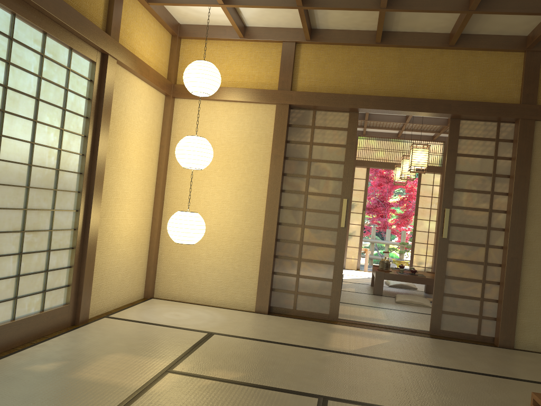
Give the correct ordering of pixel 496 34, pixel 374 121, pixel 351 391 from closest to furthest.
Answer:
pixel 351 391 → pixel 496 34 → pixel 374 121

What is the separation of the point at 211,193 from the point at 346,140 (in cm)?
156

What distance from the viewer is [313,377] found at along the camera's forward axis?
3.13m

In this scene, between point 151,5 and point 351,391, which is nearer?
point 351,391

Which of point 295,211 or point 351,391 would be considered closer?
point 351,391

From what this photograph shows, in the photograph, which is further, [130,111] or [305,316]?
[305,316]

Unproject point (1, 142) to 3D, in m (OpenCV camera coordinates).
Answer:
(-1.66, -0.37, 2.89)

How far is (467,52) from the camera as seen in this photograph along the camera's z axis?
472cm

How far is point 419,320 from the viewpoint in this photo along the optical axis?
17.8ft

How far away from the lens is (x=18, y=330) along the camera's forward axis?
125 inches

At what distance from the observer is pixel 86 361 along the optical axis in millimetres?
2991

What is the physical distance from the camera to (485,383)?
3.38m

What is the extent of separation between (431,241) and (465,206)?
5.40m

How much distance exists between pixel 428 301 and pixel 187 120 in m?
4.01

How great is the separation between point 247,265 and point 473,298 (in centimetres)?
234

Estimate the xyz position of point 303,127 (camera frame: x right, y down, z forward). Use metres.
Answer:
(0.36, -0.82, 5.11)

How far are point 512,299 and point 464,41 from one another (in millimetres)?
2574

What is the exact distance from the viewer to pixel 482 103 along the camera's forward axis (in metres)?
4.62

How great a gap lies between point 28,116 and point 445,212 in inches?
151

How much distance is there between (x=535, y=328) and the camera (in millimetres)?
4528

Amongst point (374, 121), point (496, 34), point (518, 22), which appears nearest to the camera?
point (518, 22)

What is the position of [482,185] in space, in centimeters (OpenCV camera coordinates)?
(216, -18, 478)

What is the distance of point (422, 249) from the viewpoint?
9.96 meters
